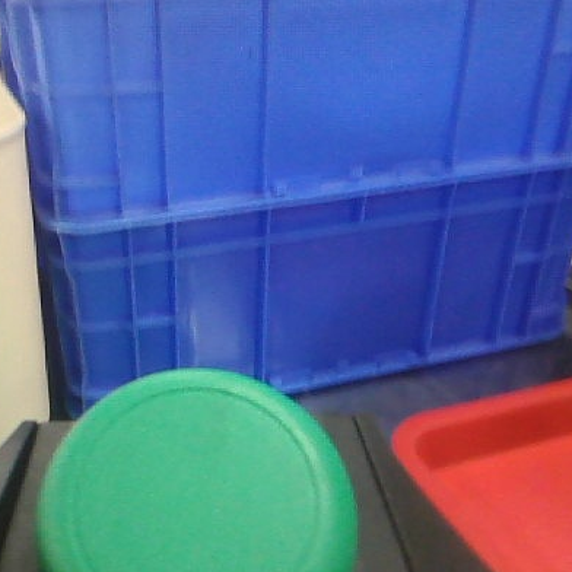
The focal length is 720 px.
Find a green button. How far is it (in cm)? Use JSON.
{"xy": [197, 520], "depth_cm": 7.7}
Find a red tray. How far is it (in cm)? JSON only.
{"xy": [553, 476], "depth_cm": 46.1}
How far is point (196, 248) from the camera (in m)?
0.463
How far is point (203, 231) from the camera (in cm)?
45.8
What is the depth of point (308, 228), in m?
0.482
